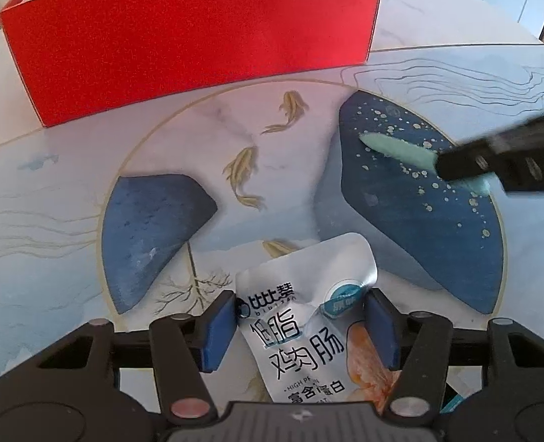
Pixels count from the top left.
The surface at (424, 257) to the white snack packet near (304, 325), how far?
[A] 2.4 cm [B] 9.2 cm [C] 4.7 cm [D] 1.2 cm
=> B
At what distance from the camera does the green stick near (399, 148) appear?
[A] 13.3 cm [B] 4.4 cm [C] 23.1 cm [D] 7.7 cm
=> C
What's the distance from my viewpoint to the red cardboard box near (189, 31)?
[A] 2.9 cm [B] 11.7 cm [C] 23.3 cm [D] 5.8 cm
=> C
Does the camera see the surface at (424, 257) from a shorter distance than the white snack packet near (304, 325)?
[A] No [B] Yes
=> A
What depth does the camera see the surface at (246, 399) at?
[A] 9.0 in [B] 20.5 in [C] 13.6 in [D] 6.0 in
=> D
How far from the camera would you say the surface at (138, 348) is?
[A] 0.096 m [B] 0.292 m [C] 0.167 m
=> A
